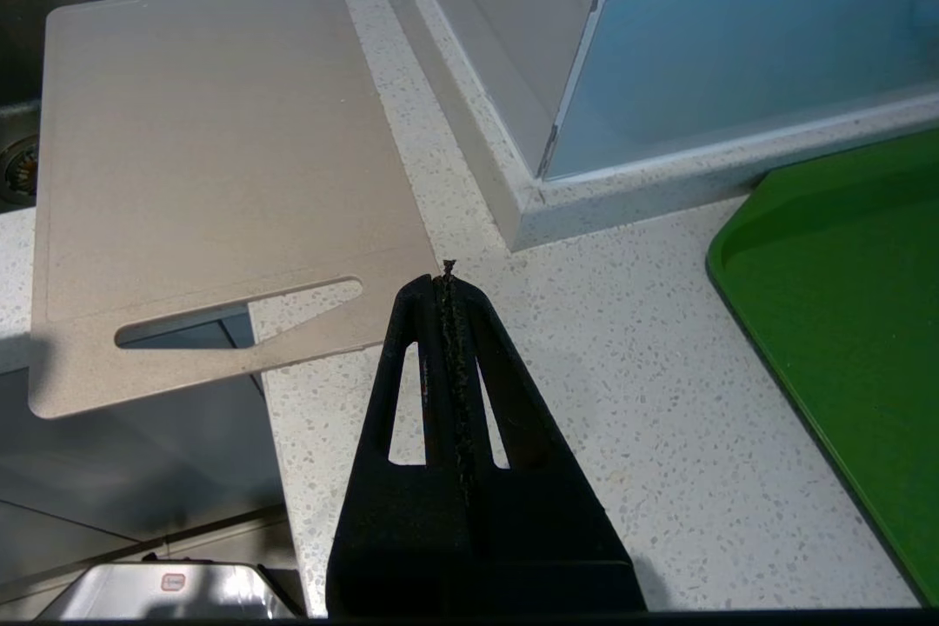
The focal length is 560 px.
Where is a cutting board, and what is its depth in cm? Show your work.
Pixel: (211, 156)
Edge pixels: (36, 209), (419, 209)
Size in the image = 419 - 36 = 383 px
Real size ≈ 26.0 cm
Distance = focal length × real size / size in the image = 560 × 26.0 / 383 = 38.0 cm
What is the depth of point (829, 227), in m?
0.370
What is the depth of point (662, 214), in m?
0.372
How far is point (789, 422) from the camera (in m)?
0.304
